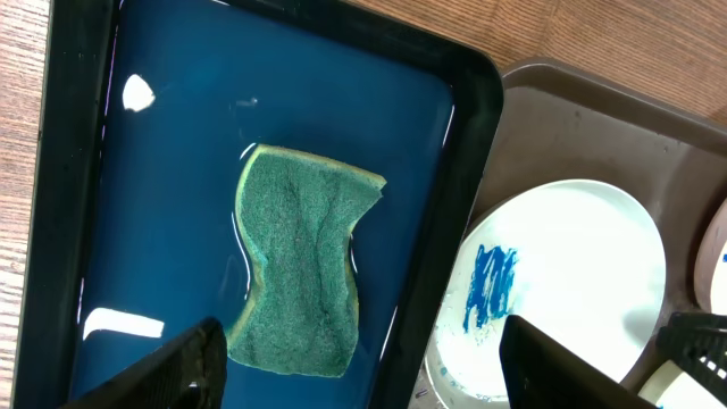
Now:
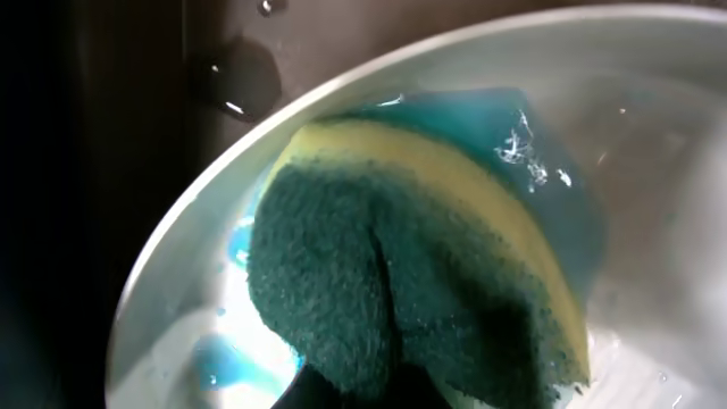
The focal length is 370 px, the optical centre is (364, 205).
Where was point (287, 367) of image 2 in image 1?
[457, 309]
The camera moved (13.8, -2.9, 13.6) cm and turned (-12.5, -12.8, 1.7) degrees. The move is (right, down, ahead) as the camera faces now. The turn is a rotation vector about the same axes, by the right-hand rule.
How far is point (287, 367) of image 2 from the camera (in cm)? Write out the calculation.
Match in image 1: (457, 309)
Lens distortion: small
Corrected for the turn = (457, 309) rotated by (12.5, 12.8, -1.7) degrees = (549, 226)
Disparity in x = 549 - 287 = 262 px
Pixels from centre = 549 - 364 = 185 px
Depth = (focal length * move right - pixels from centre * move ahead) / disparity = (370 * 13.8 - 185 * 13.6) / 262 = (5106 - 2516) / 262 = 2590 / 262 = 9.9 cm
